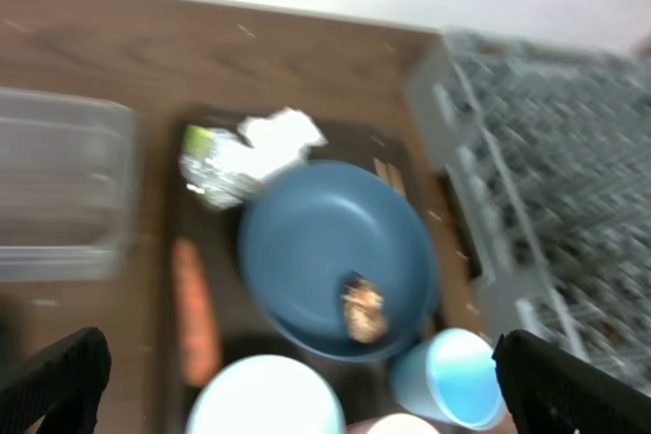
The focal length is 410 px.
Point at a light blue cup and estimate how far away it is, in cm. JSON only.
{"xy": [460, 387], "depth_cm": 38.4}
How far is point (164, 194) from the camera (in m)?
0.422
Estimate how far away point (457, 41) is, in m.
0.552
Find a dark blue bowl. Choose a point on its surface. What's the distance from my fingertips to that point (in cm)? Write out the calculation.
Where the fingertips would meet: pixel (302, 352), depth: about 9.5 cm
Dark blue bowl: pixel (333, 229), depth: about 46.5 cm
Forward = object depth - fingertip depth = 46.5 - 9.5 = 37.0 cm
Right of the fingertips: about 3.1 cm
Down from the fingertips: about -0.8 cm
Total distance = sqrt(forward^2 + right^2 + down^2) = sqrt(37.0^2 + 3.1^2 + (-0.8)^2) = 37.1 cm
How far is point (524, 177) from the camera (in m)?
0.583
